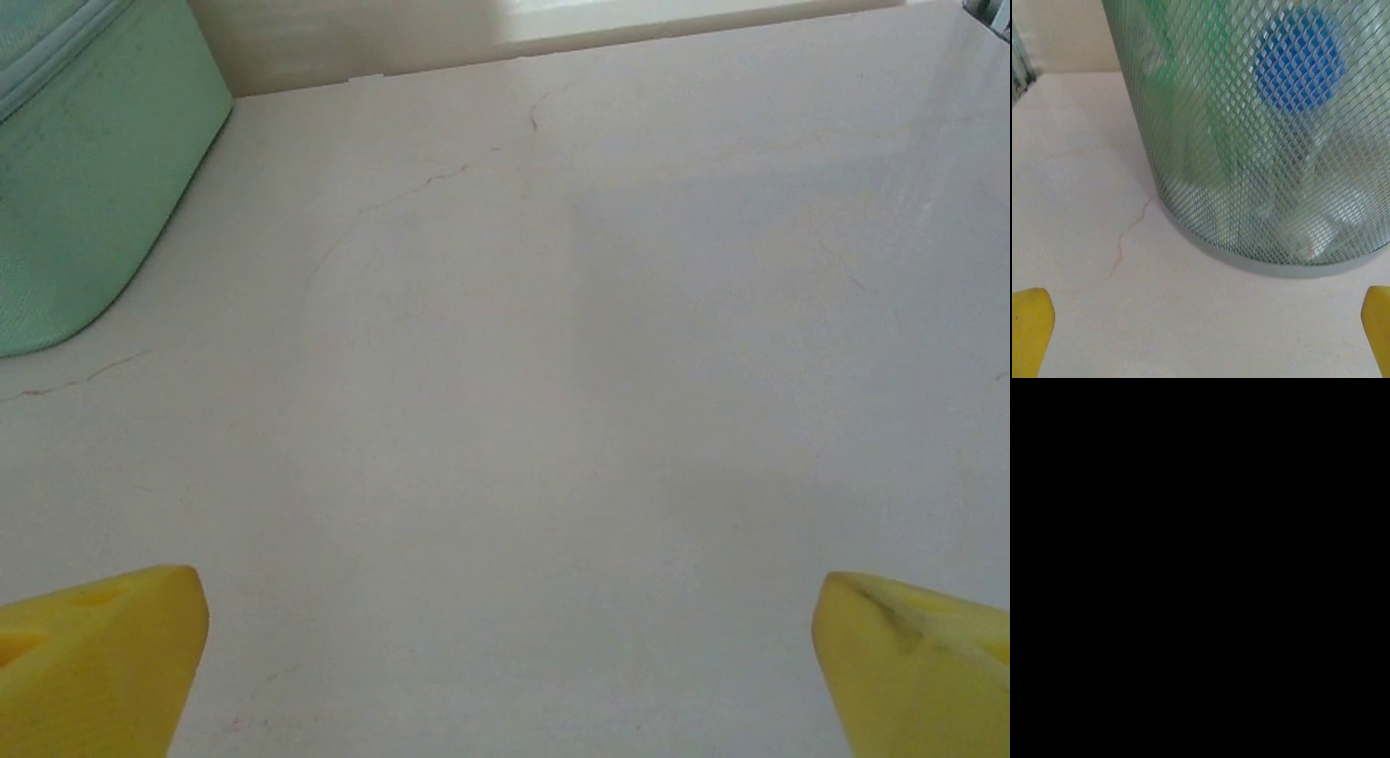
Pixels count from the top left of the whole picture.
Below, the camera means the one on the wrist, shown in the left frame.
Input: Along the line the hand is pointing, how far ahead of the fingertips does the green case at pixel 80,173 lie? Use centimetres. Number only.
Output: 18.6
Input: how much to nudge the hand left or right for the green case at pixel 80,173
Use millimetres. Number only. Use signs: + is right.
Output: -173
